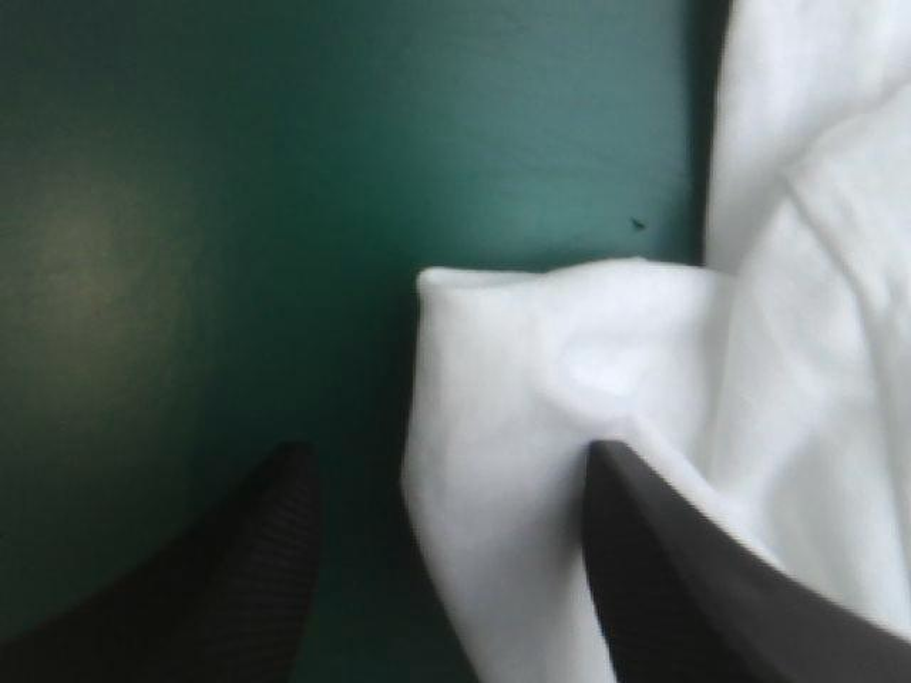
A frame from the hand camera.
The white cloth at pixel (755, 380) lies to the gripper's right.
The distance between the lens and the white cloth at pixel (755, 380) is 124 mm.
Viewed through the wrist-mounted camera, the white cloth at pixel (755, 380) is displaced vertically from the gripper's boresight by 16 mm up.
